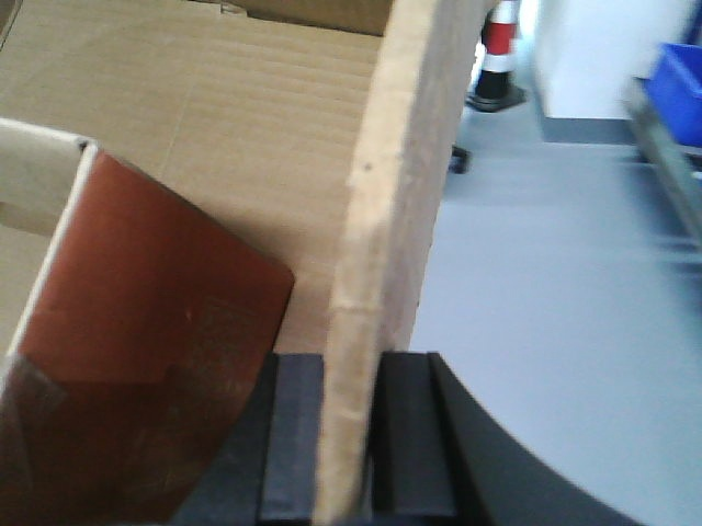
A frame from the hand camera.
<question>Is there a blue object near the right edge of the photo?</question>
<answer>Yes, a blue object is visible near the right edge.</answer>
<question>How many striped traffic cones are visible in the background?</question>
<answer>One cone</answer>
<question>What's the distance from my viewpoint to the red panel at (x=154, y=362)?</question>
<answer>15.6 cm</answer>
<question>Can you see whether the spot at (x=360, y=166) or the spot at (x=525, y=492) is farther from the camera?</question>
<answer>the spot at (x=360, y=166)</answer>
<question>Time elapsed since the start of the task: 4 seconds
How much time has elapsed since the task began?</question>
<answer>4 seconds</answer>
<question>What's the range from the camera to the spot at (x=161, y=411)?</question>
<answer>18.2 cm</answer>
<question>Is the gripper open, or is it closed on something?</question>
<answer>The gripper is closed on the edge of the cardboard.</answer>
